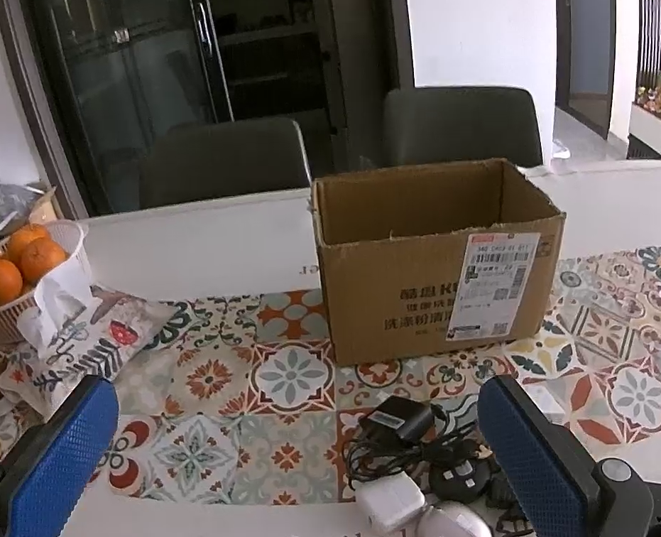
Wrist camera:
From the camera's viewpoint, the farther of the spot at (368, 116) and the spot at (308, 420) is the spot at (368, 116).
The spot at (527, 464) sits 8.4 cm from the camera.
The distance from the camera to the spot at (344, 100) is 173.0 cm.
Of the spot at (35, 147) and the spot at (116, 342), the one sitting further away is the spot at (35, 147).
The distance of the spot at (539, 337) from the spot at (35, 147) is about 195.6 cm.
The direct distance between the spot at (116, 342) and the spot at (527, 464) works out to 48.1 cm.
In this image, the depth of the spot at (539, 337) is roughly 45.6 cm.
